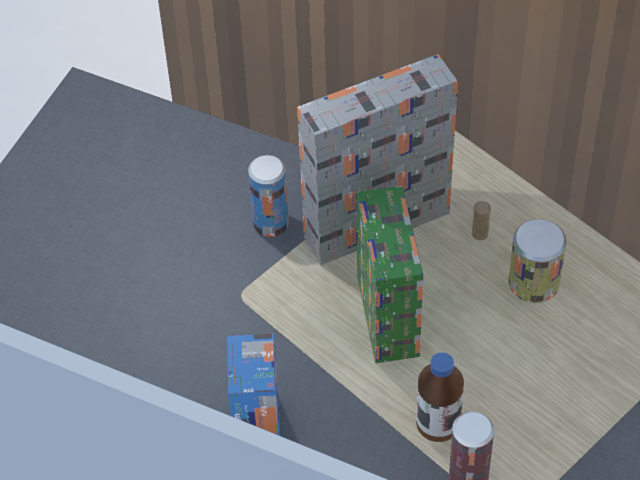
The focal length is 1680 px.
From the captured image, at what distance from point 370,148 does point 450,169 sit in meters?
0.174

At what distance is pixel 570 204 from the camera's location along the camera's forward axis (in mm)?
2877

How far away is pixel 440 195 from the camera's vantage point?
246.4 cm

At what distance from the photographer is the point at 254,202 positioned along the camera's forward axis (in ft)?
7.999

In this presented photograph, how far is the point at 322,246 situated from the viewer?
2425 millimetres

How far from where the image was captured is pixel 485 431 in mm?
2136

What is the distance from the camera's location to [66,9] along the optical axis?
3729 mm

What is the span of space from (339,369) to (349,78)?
70.0 cm

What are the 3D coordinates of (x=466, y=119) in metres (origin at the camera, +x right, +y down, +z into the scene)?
(0.246, -0.202, 2.828)

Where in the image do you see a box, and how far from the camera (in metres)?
(389,274), 2.202 metres

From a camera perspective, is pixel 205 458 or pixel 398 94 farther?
pixel 398 94

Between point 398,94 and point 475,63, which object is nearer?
point 398,94

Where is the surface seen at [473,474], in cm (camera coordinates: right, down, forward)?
(19.9, 30.4, 218.3)

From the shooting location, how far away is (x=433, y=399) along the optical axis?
2.196 meters

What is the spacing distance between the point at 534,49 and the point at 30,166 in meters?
0.802

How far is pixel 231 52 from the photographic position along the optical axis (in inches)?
117.11

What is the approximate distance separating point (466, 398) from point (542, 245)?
23.7cm

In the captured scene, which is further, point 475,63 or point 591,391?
point 475,63
